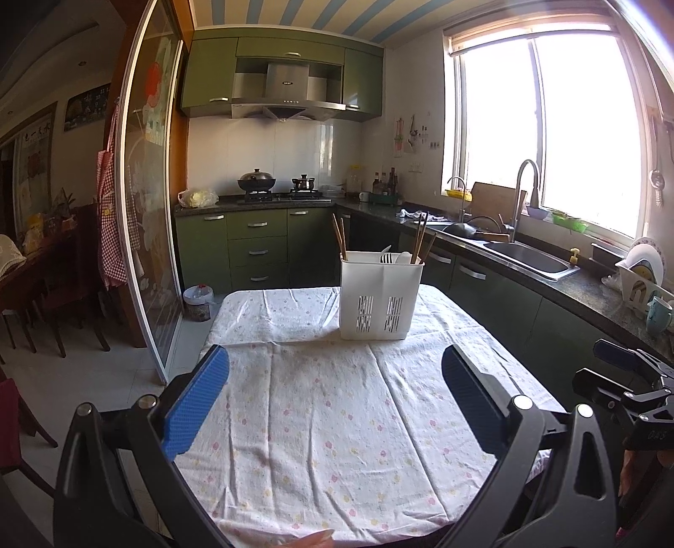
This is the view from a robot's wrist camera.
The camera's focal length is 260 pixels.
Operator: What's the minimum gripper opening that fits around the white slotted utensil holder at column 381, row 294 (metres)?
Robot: 0.137 m
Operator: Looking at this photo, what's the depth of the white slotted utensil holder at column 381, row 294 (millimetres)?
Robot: 450 mm
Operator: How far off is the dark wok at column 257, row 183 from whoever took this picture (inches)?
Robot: 76.2 in
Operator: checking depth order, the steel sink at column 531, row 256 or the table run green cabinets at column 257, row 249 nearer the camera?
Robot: the steel sink
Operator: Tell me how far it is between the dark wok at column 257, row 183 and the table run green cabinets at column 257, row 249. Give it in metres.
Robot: 0.540 m
